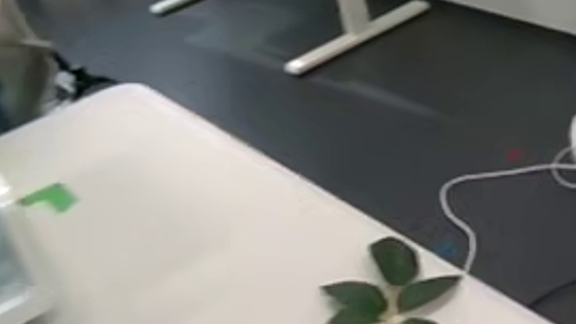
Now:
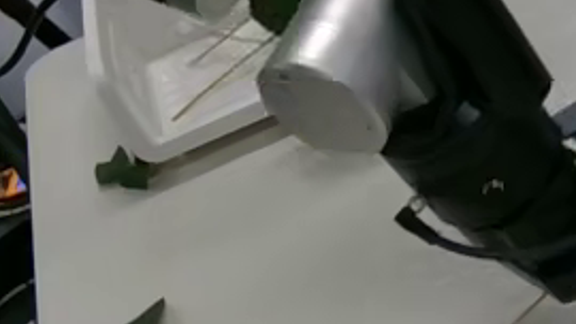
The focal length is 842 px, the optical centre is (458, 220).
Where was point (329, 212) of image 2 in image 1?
out of view
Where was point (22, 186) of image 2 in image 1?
out of view
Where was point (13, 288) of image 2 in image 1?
out of view
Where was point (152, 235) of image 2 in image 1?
out of view
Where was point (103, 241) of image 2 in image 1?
out of view
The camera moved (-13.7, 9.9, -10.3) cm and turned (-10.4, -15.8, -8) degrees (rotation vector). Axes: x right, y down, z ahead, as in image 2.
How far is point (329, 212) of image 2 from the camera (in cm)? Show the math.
Match in image 1: out of view, so can't triangulate
Depth ≈ 73.9 cm
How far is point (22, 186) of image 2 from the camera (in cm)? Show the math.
Match in image 1: out of view, so can't triangulate
Depth ≈ 198.8 cm
